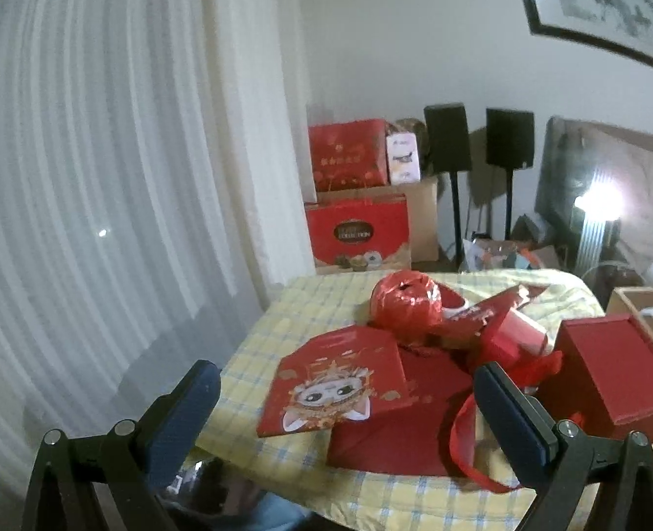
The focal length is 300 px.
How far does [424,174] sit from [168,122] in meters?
0.822

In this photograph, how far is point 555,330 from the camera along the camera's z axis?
34.9 centimetres

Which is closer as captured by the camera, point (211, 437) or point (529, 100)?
point (211, 437)

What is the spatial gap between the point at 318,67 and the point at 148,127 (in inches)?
37.15

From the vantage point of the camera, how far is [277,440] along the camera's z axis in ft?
0.956

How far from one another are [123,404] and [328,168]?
0.828 meters

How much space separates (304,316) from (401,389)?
27.5 centimetres

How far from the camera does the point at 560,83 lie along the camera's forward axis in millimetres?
816

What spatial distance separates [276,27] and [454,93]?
2.549ft

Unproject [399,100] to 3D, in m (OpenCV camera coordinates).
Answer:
(0.298, -0.707, 1.124)

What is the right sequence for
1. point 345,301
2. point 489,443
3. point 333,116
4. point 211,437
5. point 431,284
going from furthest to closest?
1. point 333,116
2. point 345,301
3. point 431,284
4. point 211,437
5. point 489,443

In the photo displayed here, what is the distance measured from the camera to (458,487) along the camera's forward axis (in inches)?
7.91

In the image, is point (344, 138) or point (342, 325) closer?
point (342, 325)

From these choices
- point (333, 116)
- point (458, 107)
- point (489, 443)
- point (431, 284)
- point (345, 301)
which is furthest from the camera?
point (333, 116)

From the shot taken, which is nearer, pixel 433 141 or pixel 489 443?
pixel 489 443

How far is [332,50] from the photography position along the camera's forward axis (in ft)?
3.567

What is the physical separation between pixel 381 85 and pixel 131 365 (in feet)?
4.270

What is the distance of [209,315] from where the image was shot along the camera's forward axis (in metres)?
0.652

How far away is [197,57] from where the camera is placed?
1.440 feet

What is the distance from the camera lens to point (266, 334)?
479mm

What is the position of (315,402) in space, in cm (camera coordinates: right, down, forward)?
(-1.3, 13.9, 28.5)

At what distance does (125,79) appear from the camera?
1.209 ft

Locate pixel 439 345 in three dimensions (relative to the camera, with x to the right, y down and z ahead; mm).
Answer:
(146, 103, 361)
